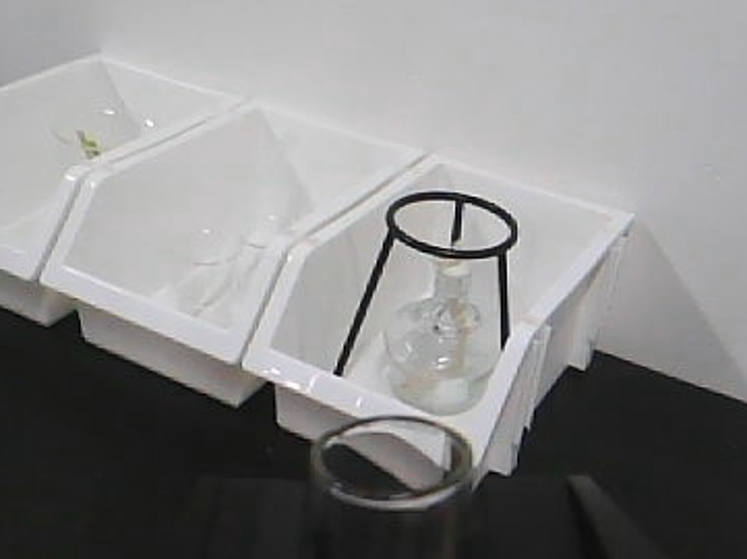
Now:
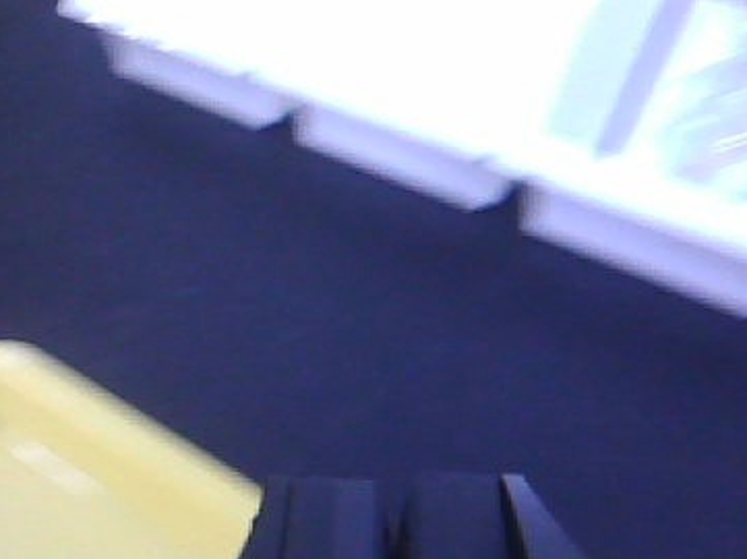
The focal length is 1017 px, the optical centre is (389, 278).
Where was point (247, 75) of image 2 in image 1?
[36, 277]
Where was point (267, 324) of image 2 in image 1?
[26, 499]
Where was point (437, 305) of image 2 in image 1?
[183, 487]
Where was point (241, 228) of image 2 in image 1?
[12, 414]
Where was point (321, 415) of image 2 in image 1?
out of view
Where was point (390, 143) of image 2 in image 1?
[156, 346]
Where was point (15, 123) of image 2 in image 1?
out of view
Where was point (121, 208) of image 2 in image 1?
out of view
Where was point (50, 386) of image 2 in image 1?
out of view
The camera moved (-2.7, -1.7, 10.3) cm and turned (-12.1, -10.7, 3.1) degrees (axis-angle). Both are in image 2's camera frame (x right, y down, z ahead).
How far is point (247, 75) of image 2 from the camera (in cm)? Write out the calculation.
Match in image 1: (36, 277)
Lens distortion: small
Without the rotation = (36, 277) rotated by (12.1, 10.7, -3.1) degrees = (228, 77)
Disparity in x = 228 - 247 = -19 px
Pixels from centre = 228 - 389 = -161 px
Depth = (focal length * move right - pixels from centre * move ahead) / disparity = (1017 * (-2.7) - (-161) * 10.3) / (-19) = (-2745.9 - (-1658.3)) / (-19) = -1087.6 / (-19) = 57.2 cm
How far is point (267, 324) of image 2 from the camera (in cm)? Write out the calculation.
Match in image 1: (26, 499)
Lens distortion: small
Without the rotation = (26, 499) rotated by (12.1, 10.7, -3.1) degrees = (241, 288)
Disparity in y = 288 - 324 = -36 px
Pixels from centre = 288 - 278 = 10 px
Depth = (focal length * move down - pixels from centre * move ahead) / disparity = (1017 * (-1.7) - 10 * 10.3) / (-36) = (-1728.9 - 103) / (-36) = -1831.9 / (-36) = 50.9 cm
